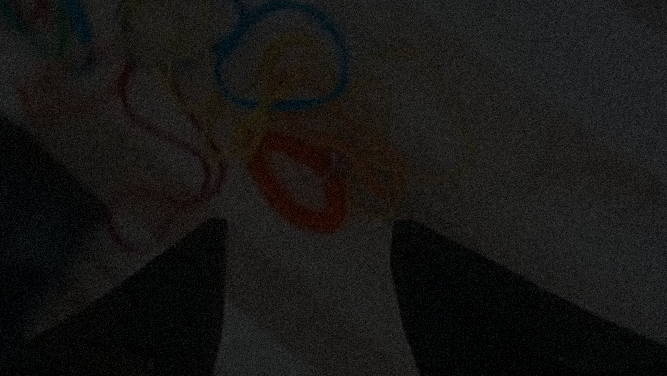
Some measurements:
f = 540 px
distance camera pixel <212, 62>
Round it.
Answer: 10 in
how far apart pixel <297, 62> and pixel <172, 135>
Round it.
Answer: 3 in
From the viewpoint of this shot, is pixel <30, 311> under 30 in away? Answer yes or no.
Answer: yes
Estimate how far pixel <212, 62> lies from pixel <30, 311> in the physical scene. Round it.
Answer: 8 in
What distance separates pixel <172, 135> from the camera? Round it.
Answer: 11 in
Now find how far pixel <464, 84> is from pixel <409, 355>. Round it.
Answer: 5 in
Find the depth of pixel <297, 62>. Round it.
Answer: 10 in
